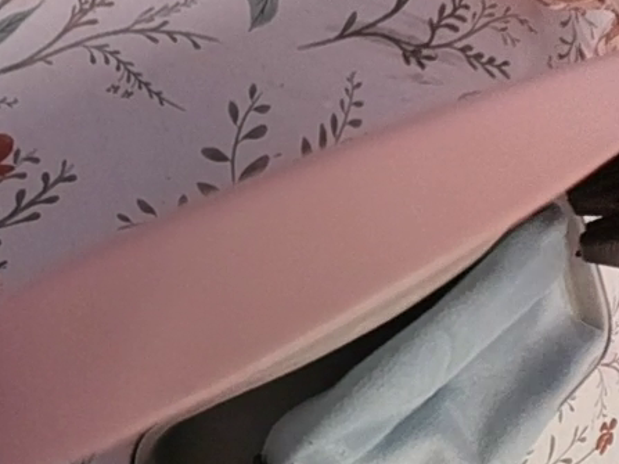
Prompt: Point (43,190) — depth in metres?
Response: 0.097 metres, roughly.

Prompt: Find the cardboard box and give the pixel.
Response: I don't see any cardboard box in this image.

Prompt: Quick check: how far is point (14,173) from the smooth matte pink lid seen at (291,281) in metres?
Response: Around 0.086 metres.

